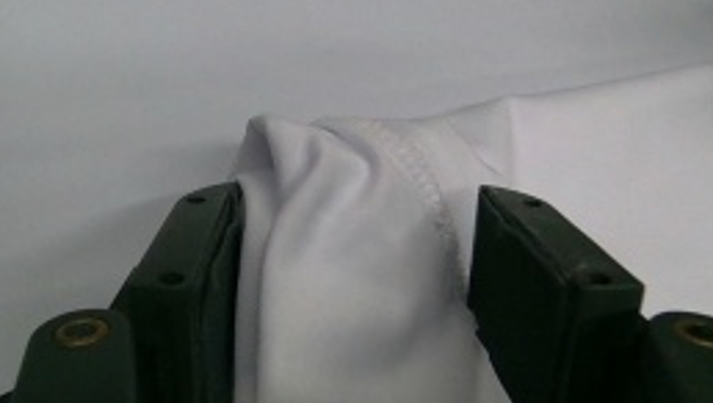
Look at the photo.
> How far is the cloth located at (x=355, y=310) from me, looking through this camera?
~9.1 centimeters
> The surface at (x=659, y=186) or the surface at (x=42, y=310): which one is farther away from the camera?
The surface at (x=659, y=186)
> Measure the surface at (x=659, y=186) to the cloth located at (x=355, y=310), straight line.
~10.6 centimeters
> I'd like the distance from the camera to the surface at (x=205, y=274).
~7.7 centimeters
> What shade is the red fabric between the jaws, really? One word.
White
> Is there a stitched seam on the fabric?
Yes, a stitched seam runs along the fabric.
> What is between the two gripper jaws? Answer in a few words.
A bunched fold of fabric
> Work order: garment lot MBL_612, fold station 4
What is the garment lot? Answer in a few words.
Lot MBL_612
